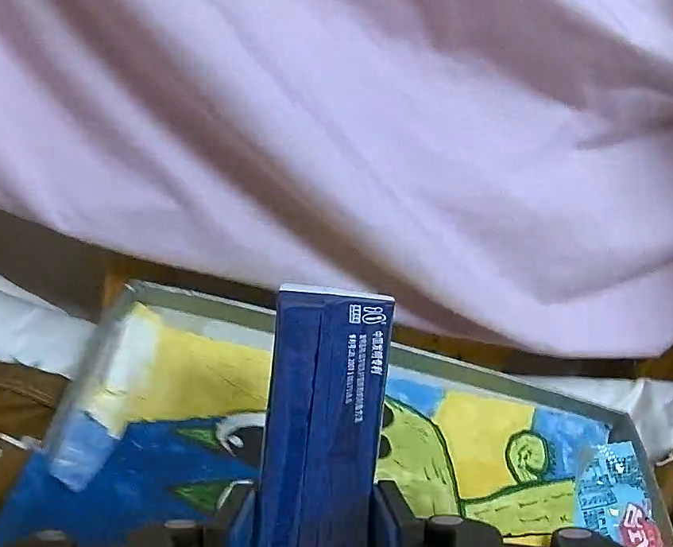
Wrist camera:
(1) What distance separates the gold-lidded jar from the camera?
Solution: not in view
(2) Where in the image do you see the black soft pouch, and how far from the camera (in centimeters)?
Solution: not in the image
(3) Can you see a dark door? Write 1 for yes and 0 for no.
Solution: 0
(4) Can the camera see the dark blue box right now? Write 1 for yes and 0 for no.
Solution: 1
